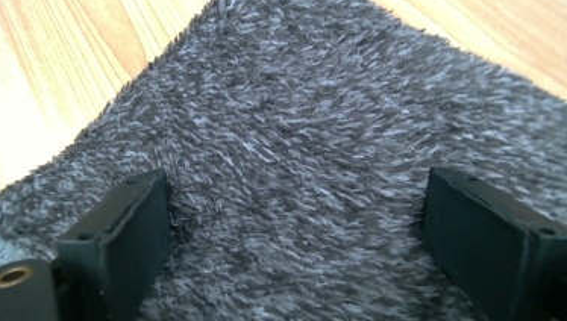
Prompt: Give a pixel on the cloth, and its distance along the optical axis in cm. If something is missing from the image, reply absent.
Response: <343, 134>, 10.4 cm

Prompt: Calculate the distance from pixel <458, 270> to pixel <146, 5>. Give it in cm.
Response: 15.3 cm

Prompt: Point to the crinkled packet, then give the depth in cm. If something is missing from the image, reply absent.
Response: absent

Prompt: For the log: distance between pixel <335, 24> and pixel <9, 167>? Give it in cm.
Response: 12.8 cm

